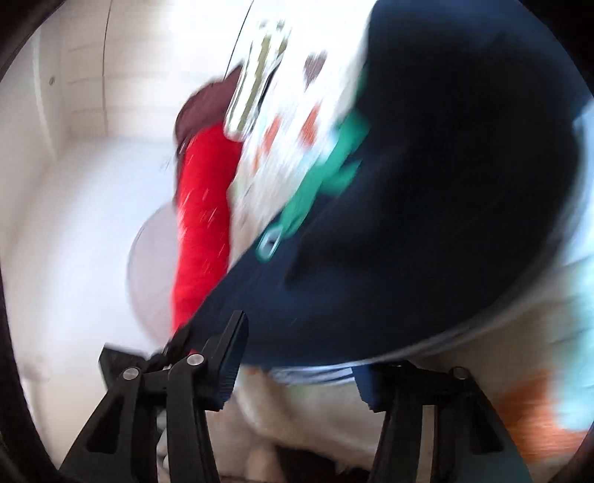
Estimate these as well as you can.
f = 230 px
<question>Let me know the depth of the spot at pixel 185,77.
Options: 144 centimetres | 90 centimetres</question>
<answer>144 centimetres</answer>
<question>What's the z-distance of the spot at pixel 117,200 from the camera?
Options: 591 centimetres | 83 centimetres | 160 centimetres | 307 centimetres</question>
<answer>160 centimetres</answer>
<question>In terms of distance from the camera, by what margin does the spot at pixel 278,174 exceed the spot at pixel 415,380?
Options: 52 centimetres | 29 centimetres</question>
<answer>29 centimetres</answer>
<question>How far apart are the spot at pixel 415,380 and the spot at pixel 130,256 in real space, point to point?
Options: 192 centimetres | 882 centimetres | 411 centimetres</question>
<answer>192 centimetres</answer>
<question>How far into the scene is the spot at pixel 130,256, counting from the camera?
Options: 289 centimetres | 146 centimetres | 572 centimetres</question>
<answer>146 centimetres</answer>
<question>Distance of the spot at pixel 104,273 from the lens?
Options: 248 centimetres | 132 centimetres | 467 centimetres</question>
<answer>132 centimetres</answer>
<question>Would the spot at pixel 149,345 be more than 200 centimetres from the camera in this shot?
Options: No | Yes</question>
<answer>No</answer>
